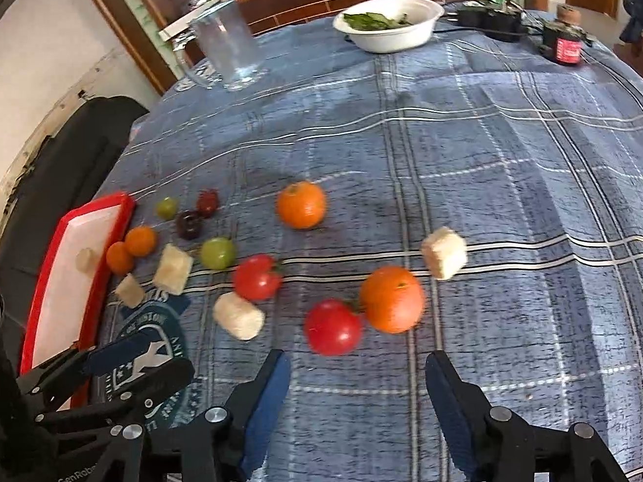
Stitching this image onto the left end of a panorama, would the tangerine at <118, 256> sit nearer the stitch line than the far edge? no
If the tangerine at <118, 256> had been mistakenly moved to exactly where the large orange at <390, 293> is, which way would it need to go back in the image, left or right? left
